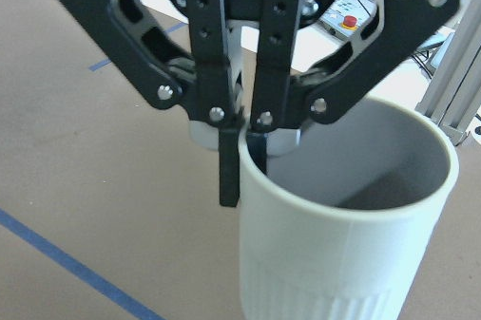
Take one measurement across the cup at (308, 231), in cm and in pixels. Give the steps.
Real span ≈ 6.4 cm
Edges: (239, 232), (431, 230)
Span in pixels = √((431 - 239)² + (232 - 230)²) = 192 px
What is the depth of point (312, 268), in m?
0.139
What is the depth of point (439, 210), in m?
0.136
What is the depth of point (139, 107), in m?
0.502
